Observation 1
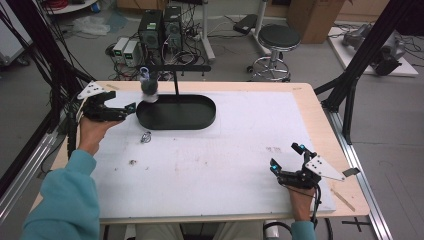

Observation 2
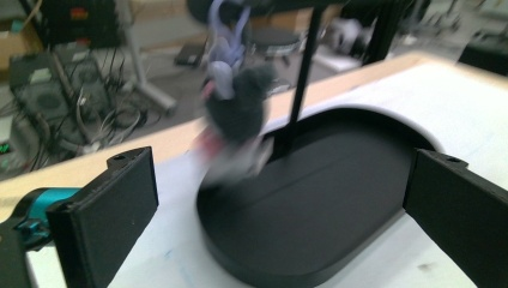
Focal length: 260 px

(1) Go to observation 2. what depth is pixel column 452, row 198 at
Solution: 2.9 inches
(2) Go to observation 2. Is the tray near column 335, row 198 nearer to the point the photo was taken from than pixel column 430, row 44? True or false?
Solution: true
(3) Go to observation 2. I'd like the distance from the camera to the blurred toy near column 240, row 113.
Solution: 7.8 inches
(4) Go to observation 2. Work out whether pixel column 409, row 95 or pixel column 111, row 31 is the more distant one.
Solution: pixel column 111, row 31
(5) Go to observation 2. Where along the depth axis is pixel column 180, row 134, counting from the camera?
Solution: 14.9 inches
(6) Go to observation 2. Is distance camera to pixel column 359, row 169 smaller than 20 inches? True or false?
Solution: true
